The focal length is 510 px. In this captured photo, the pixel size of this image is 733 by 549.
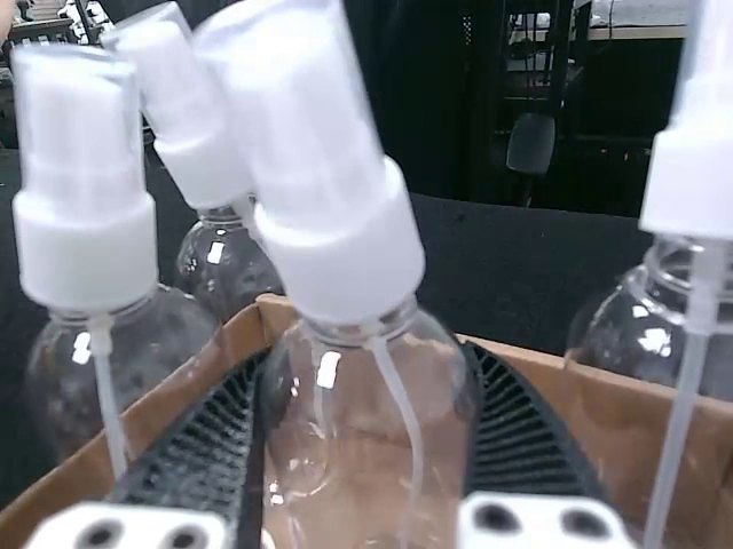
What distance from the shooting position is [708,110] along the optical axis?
0.077 metres

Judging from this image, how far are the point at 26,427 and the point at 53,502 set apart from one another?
10.6cm

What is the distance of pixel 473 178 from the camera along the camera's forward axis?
24.27 inches

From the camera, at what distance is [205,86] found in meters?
0.112

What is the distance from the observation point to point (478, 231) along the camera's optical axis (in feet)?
0.992

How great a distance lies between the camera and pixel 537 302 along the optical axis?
0.246 m

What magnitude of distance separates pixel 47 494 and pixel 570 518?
111 millimetres

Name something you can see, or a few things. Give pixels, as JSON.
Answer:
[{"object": "tilted bottle", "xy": [345, 435]}]

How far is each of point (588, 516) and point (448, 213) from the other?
25.7 centimetres

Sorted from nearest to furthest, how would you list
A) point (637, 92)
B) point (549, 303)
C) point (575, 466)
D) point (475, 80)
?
point (575, 466)
point (549, 303)
point (475, 80)
point (637, 92)

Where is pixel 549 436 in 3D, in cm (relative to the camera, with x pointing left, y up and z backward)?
(-3.1, -2.9, -9.2)

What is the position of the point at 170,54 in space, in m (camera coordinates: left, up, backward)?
(0.043, 0.046, -0.107)

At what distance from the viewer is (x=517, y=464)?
87 millimetres

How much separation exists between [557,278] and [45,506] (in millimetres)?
225

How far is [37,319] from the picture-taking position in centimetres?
25.8

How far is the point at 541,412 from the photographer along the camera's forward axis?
0.321 ft

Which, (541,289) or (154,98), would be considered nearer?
(154,98)
